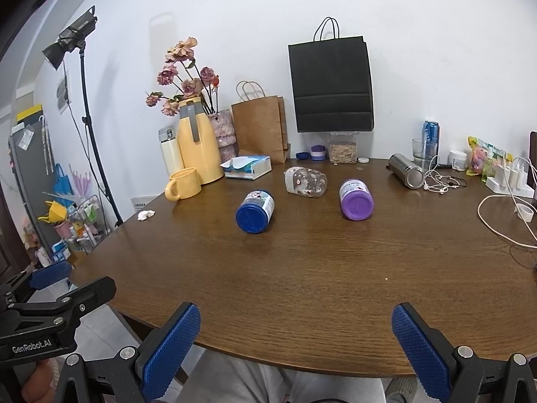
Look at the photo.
If this photo were mirrored left-to-right, would the blue cup seen at column 255, row 211 then appear to the right of the purple cup seen at column 356, row 200?
yes

If this photo were rotated a full 360 degrees, would the blue cup seen at column 255, row 211 end up to the left or right of the purple cup seen at column 356, row 200?
left

